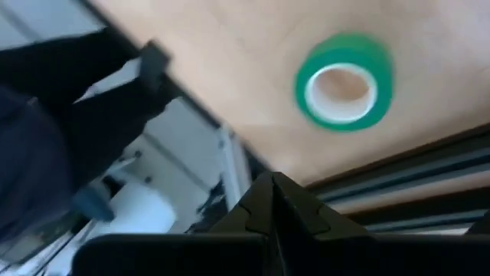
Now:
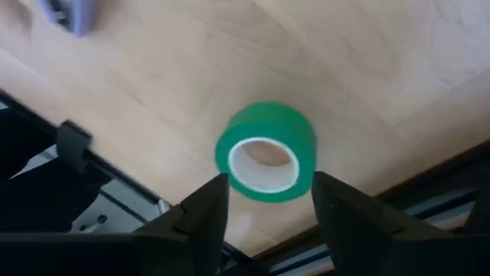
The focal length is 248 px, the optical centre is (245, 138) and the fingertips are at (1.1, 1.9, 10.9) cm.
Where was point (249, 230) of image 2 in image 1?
[299, 163]
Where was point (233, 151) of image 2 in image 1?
[312, 79]
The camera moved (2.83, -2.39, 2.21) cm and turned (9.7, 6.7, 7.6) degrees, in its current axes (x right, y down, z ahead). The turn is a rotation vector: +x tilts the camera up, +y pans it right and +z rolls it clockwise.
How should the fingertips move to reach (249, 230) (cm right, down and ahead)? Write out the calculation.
Match in image 1: (299, 163)
Lens distortion: small
With the camera's turn undone = (299, 163) rotated by (-9.7, -6.7, -7.6) degrees = (276, 200)
Shift in y = 200 - 230 = -30 px
Pixels from centre = 200 - 138 = 62 px
Depth = (focal length · move down - pixels from centre · move ahead) / shift = (248 · (-2.39) - 62 · 2.21) / (-30) = (-592.72 - 137.02) / (-30) = -729.74 / (-30) = 24.3 cm
Right of the camera = (x - centre x) · depth / focal length = (249 - 245) · 24.3 / 248 = 0.4 cm
Down from the camera = (y - centre y) · depth / focal length = (230 - 138) · 24.3 / 248 = 9.0 cm
Offset = (right, down, depth) - fingertips = (0.4, 9.0, 24.3) - (1.1, 1.9, 10.9) = (-0.7, 7.1, 13.4) cm
Between the fingers? no
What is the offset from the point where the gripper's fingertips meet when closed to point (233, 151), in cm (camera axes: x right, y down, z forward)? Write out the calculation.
Match in image 1: (312, 79)
Lens distortion: small
With the camera's turn undone = (312, 79) rotated by (-9.7, -6.7, -7.6) degrees = (275, 117)
Shift in x = 275 - 233 = 42 px
Pixels from centre = 275 - 245 = 30 px
Depth = (focal length · move right - pixels from centre · move ahead) / shift = (248 · 2.83 - 30 · 2.21) / 42 = (701.84 - 66.3) / 42 = 635.54 / 42 = 15.1 cm
Right of the camera = (x - centre x) · depth / focal length = (233 - 245) · 15.1 / 248 = -0.7 cm
Down from the camera = (y - centre y) · depth / focal length = (151 - 138) · 15.1 / 248 = 0.8 cm
Offset = (right, down, depth) - fingertips = (-0.7, 0.8, 15.1) - (1.1, 1.9, 10.9) = (-1.8, -1.1, 4.2) cm
Between the fingers? no
